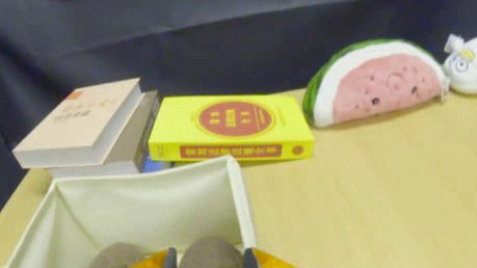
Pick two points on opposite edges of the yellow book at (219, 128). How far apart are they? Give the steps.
Real size: about 25.2 cm
Edges: (153, 128), (309, 128)
Size in pixels = 309 - 153 = 156 px
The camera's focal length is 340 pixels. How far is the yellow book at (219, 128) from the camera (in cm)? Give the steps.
Distance = focal length * real size / size in pixels = 340 * 25.2 / 156 = 54.9 cm
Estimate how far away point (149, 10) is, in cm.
78.0
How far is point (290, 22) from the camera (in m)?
0.806
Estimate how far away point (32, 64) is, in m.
0.798
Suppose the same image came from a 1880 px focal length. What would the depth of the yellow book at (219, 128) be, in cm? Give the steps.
Distance = focal length * real size / size in pixels = 1880 * 25.2 / 156 = 303.7 cm
